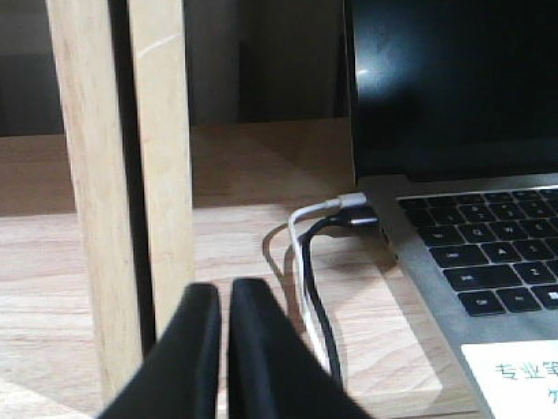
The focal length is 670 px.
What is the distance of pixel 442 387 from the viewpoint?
321 millimetres

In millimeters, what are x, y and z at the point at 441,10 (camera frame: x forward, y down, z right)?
(442, -130, 106)

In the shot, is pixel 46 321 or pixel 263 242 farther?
pixel 263 242

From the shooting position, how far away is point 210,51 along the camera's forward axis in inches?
23.57

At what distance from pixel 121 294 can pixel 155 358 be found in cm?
17.6

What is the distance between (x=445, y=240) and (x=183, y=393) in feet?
1.087

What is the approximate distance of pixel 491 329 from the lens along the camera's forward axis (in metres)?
0.337

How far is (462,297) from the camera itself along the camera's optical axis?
1.164 ft

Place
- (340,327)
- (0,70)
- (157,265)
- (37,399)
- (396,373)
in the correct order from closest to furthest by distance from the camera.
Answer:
(157,265) < (37,399) < (396,373) < (340,327) < (0,70)

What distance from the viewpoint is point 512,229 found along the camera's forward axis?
40.7 cm

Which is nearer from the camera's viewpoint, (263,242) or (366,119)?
(263,242)

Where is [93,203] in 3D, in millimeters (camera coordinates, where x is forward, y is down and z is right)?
(235, -2, -66)

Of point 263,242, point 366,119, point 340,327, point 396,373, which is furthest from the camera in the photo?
point 366,119

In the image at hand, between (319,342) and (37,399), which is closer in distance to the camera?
(37,399)

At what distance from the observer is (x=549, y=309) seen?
0.350m

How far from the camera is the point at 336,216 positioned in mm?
413

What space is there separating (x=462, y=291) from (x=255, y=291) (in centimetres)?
26.8

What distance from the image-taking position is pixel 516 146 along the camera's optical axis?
46.8cm

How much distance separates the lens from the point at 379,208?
0.422m

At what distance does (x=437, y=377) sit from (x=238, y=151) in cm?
24.8

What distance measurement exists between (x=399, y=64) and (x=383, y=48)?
15 millimetres

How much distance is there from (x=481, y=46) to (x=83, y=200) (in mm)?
314

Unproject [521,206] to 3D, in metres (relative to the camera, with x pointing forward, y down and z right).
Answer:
(0.430, -0.003, 0.148)
